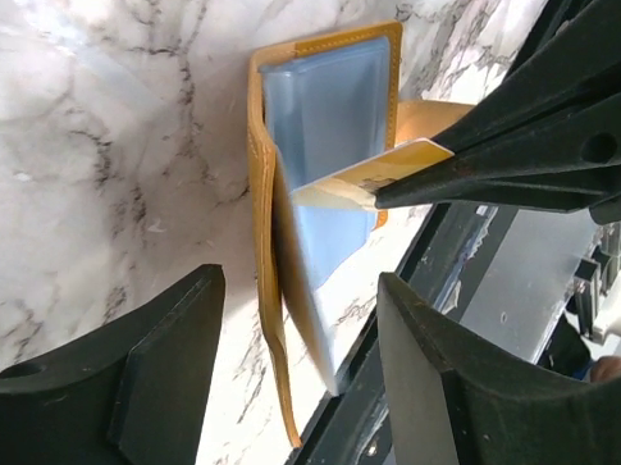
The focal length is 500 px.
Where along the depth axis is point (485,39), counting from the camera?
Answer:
Approximately 29.4 cm.
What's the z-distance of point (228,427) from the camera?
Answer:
The camera is 24.4 cm from point (228,427).
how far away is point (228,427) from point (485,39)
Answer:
I'd say 25.9 cm.
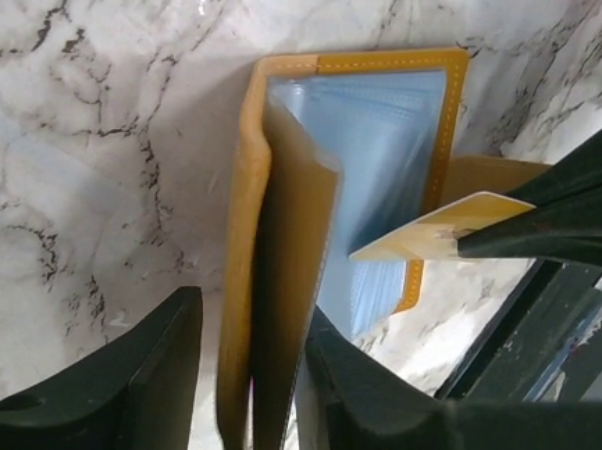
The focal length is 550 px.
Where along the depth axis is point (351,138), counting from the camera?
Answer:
Approximately 16.9 cm.
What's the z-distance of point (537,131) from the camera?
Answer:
The camera is 23.6 cm from point (537,131).
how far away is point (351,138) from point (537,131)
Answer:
I'd say 10.8 cm.
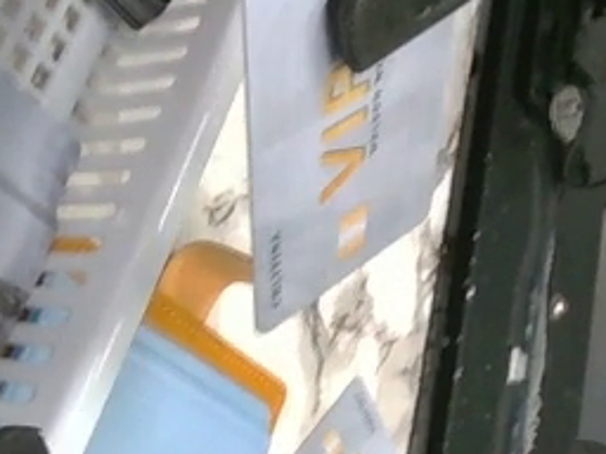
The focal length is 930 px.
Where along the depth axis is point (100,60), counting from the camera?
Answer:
Approximately 25.8 cm.
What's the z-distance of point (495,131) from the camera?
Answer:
The camera is 42.9 cm from point (495,131).
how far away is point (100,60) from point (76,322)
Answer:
I'd say 8.2 cm.
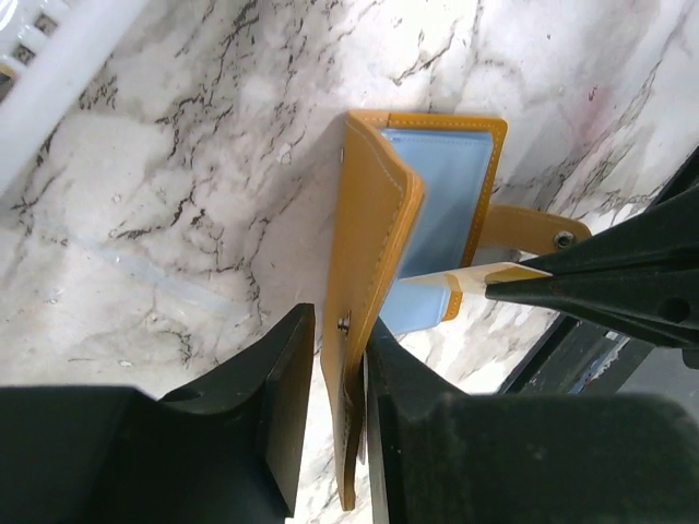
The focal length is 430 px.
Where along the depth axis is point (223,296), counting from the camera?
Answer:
Approximately 16.7 cm.
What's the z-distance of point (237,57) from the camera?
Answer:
The camera is 13.2 cm from point (237,57).
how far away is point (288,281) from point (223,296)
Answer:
I'd say 2.7 cm.
